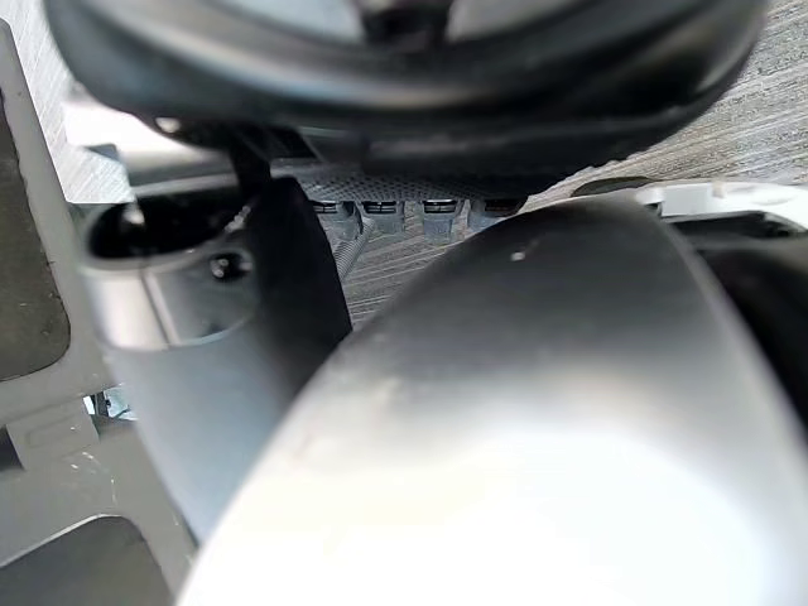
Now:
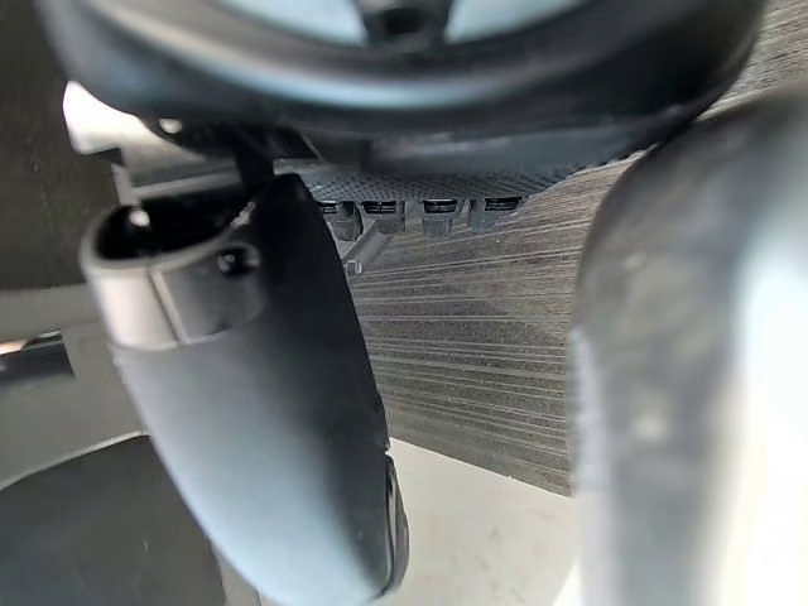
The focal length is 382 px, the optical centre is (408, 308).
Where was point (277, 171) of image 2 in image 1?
on the gripper
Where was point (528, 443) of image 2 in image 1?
hidden
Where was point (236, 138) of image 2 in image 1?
on the gripper
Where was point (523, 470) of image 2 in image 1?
hidden
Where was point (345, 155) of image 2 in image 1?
on the gripper
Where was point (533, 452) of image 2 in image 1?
hidden
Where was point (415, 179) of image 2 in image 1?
on the gripper
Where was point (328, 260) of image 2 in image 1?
on the gripper
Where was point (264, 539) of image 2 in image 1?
out of view
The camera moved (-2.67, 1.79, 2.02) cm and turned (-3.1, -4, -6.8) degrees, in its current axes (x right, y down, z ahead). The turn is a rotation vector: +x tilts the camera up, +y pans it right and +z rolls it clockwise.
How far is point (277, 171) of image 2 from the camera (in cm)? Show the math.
Same point in image 1: it moves with the camera, so can't triangulate
Depth ~ 6.7 cm
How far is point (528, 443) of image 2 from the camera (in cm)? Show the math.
Same point in image 1: hidden, so can't triangulate
Depth ~ 79.0 cm
